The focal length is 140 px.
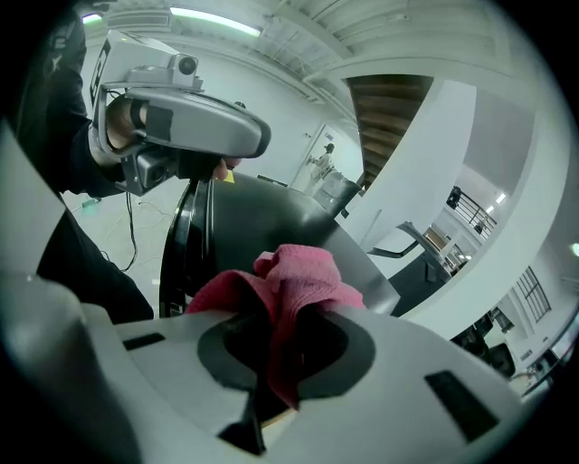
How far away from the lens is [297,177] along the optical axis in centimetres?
372.9

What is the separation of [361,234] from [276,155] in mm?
2871

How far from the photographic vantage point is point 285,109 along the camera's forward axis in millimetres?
2462

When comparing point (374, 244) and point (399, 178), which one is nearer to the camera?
point (399, 178)

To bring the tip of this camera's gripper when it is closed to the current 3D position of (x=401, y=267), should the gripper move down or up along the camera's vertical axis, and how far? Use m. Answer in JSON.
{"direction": "down", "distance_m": 0.270}

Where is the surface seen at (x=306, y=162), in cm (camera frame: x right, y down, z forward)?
(50.5, -178.9, 349.9)

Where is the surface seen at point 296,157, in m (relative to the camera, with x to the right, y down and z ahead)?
(0.225, -1.864, 3.347)

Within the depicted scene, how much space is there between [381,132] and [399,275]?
7.089 ft

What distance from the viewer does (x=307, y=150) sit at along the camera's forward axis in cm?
329.8

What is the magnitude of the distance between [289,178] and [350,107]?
2297 millimetres

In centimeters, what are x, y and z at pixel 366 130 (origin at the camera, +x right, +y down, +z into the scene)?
(139.1, -172.7, 189.8)

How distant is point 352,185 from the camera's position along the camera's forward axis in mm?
2184

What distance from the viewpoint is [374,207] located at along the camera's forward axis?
1091mm

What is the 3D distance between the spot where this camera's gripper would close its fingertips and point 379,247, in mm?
1360

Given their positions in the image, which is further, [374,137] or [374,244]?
[374,137]

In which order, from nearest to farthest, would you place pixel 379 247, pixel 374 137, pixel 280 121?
pixel 379 247 → pixel 374 137 → pixel 280 121

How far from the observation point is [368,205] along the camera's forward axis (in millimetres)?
1076

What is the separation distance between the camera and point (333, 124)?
9.728 feet

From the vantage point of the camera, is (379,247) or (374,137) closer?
(379,247)

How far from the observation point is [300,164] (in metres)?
3.507

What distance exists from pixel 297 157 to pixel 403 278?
3438 millimetres

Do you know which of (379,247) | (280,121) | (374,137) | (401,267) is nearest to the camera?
(401,267)

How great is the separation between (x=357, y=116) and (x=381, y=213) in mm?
1890

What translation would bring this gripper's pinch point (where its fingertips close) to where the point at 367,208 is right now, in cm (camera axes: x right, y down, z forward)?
(71.0, -22.3, 98.8)

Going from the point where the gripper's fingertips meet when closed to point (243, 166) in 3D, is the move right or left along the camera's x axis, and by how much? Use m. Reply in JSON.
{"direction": "left", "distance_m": 1.058}

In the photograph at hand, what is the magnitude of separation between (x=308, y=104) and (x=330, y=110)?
0.622 m

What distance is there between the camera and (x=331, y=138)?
10.500 ft
